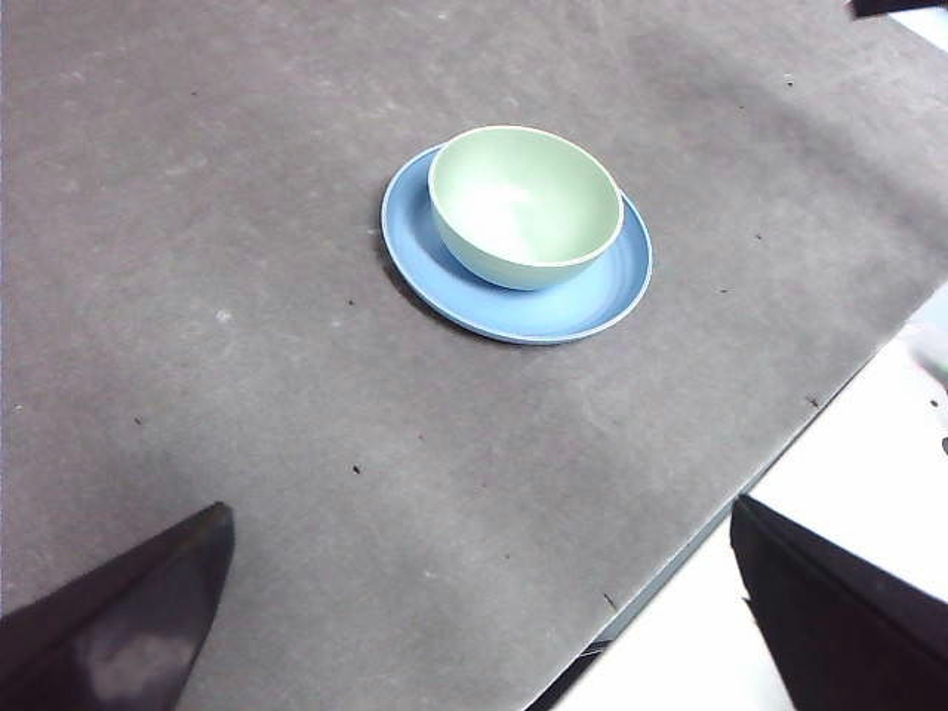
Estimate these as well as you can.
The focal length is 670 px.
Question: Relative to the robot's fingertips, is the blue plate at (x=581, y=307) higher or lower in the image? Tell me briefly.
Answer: In the image, the blue plate at (x=581, y=307) appears higher than the robot's fingertips.

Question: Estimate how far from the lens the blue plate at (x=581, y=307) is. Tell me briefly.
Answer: Around 477 millimeters.

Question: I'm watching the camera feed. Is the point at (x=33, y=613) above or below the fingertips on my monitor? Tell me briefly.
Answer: The point at (x=33, y=613) appears below the fingertips in the camera image.

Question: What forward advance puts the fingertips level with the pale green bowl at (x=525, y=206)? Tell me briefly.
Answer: About 430 millimeters.

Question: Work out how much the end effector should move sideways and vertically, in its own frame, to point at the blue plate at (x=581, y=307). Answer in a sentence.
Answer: Shift 67 millimeters right and 64 millimeters down.

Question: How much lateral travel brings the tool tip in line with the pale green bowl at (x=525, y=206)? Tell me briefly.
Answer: 30 millimeters right, more or less.

